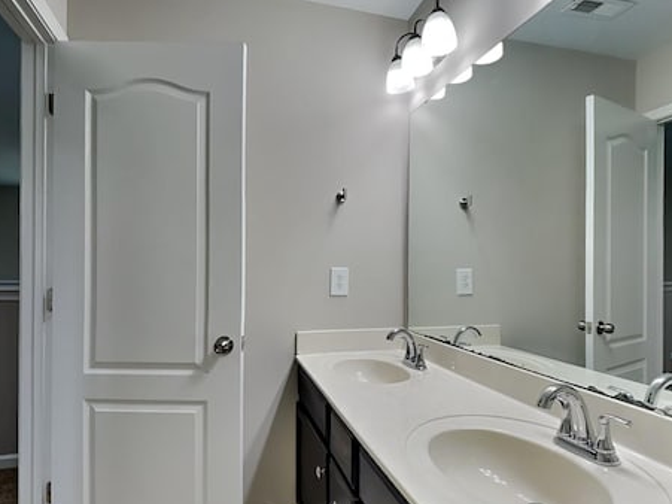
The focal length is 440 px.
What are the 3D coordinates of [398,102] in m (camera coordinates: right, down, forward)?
(0.31, -0.74, 2.23)

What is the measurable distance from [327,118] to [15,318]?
2.22m

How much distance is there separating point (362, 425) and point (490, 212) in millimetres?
963

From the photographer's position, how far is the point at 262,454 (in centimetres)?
202

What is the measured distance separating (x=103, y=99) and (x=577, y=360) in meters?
1.83

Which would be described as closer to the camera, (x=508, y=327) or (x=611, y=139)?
(x=611, y=139)

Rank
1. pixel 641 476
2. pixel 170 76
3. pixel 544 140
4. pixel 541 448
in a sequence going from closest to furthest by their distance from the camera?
pixel 641 476 < pixel 541 448 < pixel 544 140 < pixel 170 76

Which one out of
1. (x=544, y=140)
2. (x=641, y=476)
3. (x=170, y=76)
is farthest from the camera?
(x=170, y=76)

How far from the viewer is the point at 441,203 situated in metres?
1.99

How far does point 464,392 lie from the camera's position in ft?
4.83

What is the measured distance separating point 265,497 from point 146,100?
1.77 m

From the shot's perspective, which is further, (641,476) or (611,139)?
(611,139)

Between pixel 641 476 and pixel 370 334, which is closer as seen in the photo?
pixel 641 476

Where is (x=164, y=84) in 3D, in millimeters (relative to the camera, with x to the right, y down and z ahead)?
(-638, -622, 1712)

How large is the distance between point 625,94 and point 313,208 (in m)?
1.30

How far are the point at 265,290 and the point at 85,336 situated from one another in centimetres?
73

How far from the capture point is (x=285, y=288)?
2.06m

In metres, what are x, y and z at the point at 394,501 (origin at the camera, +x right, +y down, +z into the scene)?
(0.13, 0.54, 0.93)

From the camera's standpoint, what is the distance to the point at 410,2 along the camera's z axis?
214cm

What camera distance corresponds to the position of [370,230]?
217cm

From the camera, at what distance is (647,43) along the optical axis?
1.09m

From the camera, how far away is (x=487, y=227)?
5.58ft

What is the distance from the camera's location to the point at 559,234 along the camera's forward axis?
1345 millimetres
